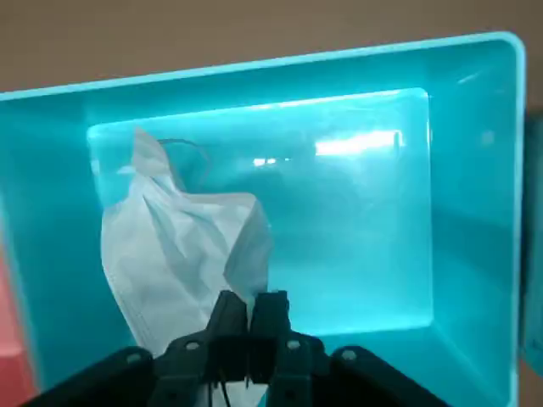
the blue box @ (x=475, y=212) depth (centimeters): 22.3
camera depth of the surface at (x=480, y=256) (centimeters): 22.2
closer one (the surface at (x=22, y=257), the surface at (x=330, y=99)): surface at (x=22, y=257)
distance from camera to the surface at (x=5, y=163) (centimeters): 21.8
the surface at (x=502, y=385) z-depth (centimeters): 21.4
